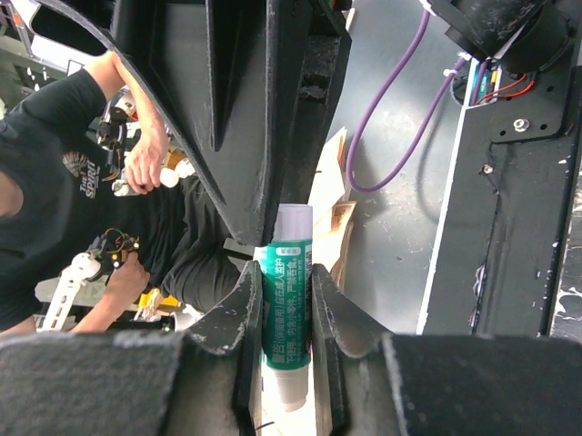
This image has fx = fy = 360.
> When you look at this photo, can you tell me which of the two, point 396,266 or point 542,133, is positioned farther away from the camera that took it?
point 396,266
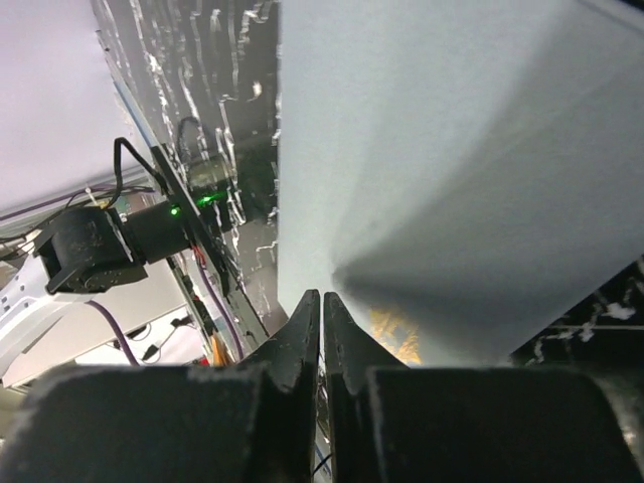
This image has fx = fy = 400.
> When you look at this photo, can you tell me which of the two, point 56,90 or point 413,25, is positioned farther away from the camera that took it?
point 56,90
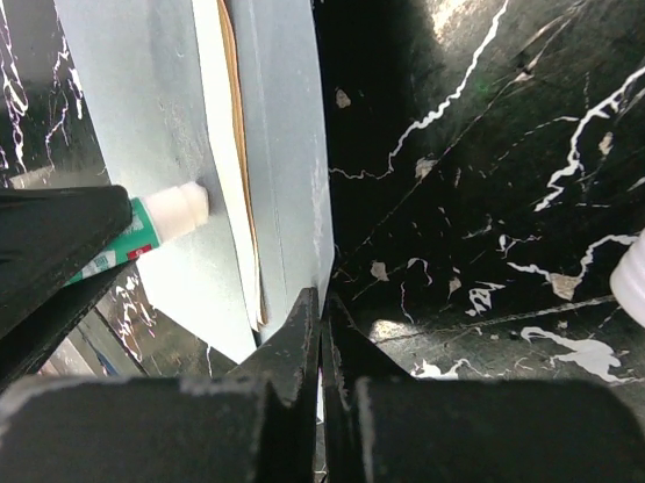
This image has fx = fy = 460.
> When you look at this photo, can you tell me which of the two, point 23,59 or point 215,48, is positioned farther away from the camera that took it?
point 23,59
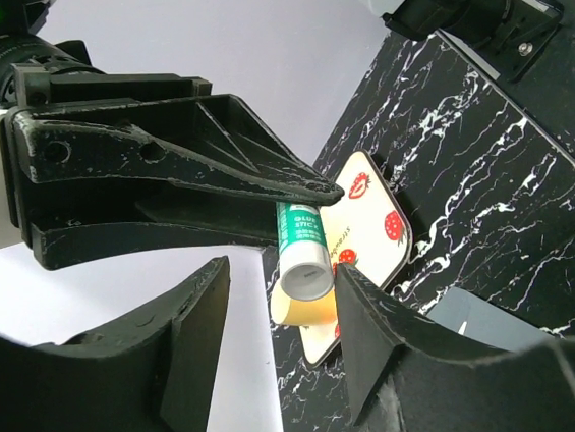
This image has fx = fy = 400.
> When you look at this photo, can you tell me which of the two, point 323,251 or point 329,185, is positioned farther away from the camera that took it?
point 329,185
